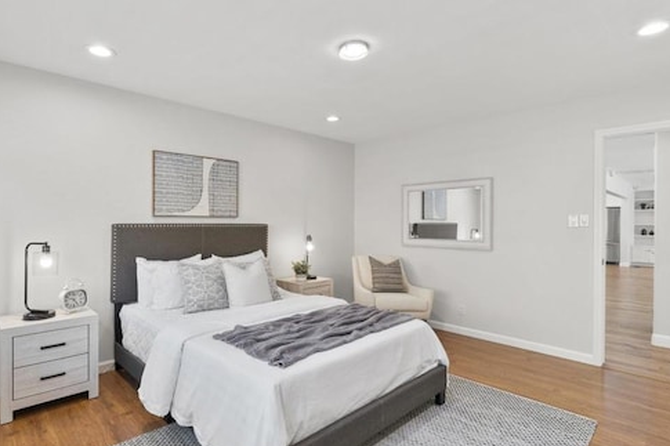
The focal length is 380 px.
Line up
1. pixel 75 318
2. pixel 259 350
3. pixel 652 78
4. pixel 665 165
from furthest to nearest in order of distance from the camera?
pixel 665 165 > pixel 652 78 > pixel 75 318 > pixel 259 350

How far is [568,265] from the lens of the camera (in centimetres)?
396

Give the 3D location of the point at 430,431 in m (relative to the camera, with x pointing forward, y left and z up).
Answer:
(2.51, -0.61, -1.36)

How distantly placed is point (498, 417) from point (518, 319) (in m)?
1.81

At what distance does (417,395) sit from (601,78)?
2.98 m

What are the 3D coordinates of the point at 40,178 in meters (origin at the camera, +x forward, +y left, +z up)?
(2.83, 2.37, 0.36)

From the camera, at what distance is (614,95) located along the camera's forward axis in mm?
3736

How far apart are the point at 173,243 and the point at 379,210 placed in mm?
2956

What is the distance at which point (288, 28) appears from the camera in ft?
7.77

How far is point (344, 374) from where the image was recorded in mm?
2107

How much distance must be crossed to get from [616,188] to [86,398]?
1203 centimetres

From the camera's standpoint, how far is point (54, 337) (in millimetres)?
2531

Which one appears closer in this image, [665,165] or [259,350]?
[259,350]

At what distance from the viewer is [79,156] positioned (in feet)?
9.99

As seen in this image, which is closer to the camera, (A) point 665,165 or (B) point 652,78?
(B) point 652,78

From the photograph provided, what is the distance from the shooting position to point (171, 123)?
12.0 feet

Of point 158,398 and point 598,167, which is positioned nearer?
point 158,398

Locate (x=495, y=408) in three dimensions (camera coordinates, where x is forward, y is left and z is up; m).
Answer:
(2.86, -1.16, -1.36)

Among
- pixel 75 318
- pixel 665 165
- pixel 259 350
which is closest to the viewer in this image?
pixel 259 350

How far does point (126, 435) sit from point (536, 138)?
450 centimetres

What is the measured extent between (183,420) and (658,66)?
167 inches

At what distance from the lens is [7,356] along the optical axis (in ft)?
7.62

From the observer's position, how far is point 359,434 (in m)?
2.12
